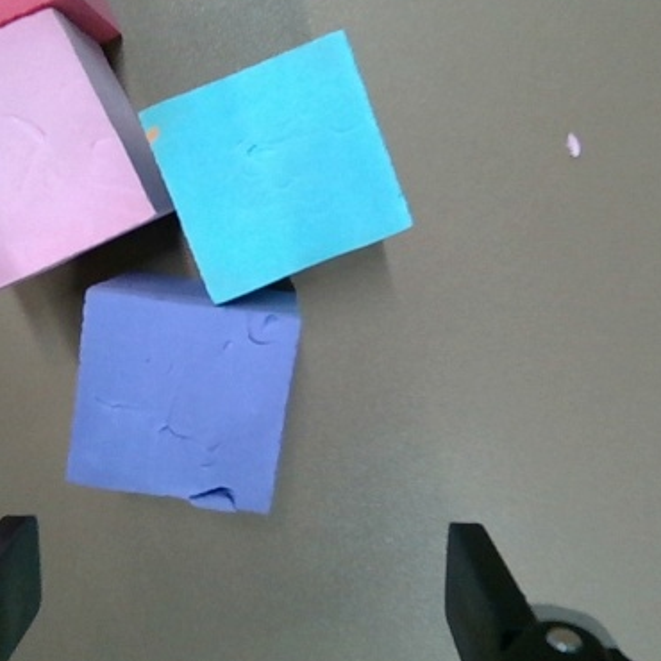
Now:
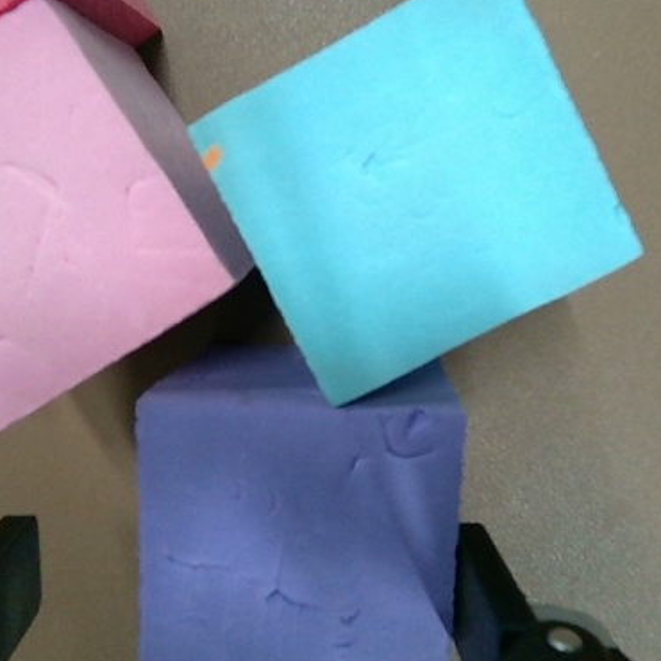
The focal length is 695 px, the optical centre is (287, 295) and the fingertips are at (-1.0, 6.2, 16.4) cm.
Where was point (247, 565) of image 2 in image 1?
[149, 407]
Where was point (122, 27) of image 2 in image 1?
[95, 30]
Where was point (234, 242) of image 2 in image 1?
[161, 190]
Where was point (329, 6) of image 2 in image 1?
[245, 38]
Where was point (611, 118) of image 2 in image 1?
[427, 146]
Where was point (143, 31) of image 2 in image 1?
[109, 33]
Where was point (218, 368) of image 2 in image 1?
[142, 282]
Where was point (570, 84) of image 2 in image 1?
[379, 117]
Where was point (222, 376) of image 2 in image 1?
[144, 285]
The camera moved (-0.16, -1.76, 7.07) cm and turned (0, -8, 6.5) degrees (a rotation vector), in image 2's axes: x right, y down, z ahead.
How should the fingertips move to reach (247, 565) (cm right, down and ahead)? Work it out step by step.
Same point in image 1: (149, 407)
Lens distortion: small
With the camera's turn undone = (149, 407) rotated by (0, 8, -6.5) degrees = (261, 414)
Shift in y = 414 − 565 = -151 px
Pixels from centre = 414 − 295 = 119 px
Depth = (focal length × move down − pixels from centre × move ahead) ÷ shift = (695 × (-1.76) − 119 × 7.07) ÷ (-151) = (-1223.2 − 841.33) ÷ (-151) = -2064.53 ÷ (-151) = 13.7 cm
Right of the camera = (x − centre x) × depth ÷ focal length = (247 − 287) × 13.7 ÷ 695 = -0.8 cm
Down from the camera = (y − centre y) × depth ÷ focal length = (565 − 295) × 13.7 ÷ 695 = 5.3 cm
From the fingertips = (right, down, depth) − fingertips = (-0.8, 5.3, 13.7) − (-1.0, 6.2, 16.4) = (0.2, -0.9, -2.7) cm
Would closing now pinch that exact spot? maybe
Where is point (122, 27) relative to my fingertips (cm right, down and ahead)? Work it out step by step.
Same point in image 1: (95, 30)
Lens distortion: small
With the camera's turn undone = (95, 30) rotated by (0, 8, -6.5) degrees = (168, 55)
Shift in x = 168 − 122 = 46 px
Pixels from centre = 168 − 287 = -119 px
Depth = (focal length × move right − pixels from centre × move ahead) ÷ shift = (695 × (-0.16) − (-119) × 7.07) ÷ 46 = (-111.2 − (-841.33)) ÷ 46 = 730.13 ÷ 46 = 15.9 cm
Right of the camera = (x − centre x) × depth ÷ focal length = (122 − 287) × 15.9 ÷ 695 = -3.8 cm
Down from the camera = (y − centre y) × depth ÷ focal length = (27 − 295) × 15.9 ÷ 695 = -6.1 cm
From the fingertips = (right, down, depth) − fingertips = (-3.8, -6.1, 15.9) − (-1.0, 6.2, 16.4) = (-2.8, -12.3, -0.5) cm
Would closing now pinch that exact spot? no
